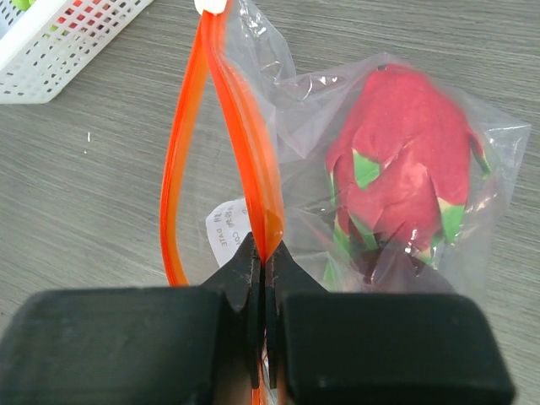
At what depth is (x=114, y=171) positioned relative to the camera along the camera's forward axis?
0.35m

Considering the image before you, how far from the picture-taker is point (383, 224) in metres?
0.22

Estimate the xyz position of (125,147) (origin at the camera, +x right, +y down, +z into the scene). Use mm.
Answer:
(-154, -58, 348)

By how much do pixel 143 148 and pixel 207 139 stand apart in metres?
0.07

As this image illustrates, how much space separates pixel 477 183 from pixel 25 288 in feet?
1.58

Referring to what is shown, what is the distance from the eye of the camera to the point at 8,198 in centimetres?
39.3

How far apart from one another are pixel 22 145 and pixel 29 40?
0.18 m

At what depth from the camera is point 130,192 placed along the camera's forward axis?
13.62 inches

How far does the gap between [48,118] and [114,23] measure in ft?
0.46

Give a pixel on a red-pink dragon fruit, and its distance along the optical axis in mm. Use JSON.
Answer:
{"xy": [401, 159], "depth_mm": 203}

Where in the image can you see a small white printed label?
[226, 229]

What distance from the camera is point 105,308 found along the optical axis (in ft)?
0.11

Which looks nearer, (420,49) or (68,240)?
(420,49)

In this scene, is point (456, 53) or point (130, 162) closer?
point (456, 53)

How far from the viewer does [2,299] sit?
1.294ft

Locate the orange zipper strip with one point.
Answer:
[176, 152]

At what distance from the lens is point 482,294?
25.7cm

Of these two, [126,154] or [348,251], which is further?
[126,154]

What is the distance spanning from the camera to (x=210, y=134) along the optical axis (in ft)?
1.05

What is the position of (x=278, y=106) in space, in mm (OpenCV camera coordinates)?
(7, -85, 294)
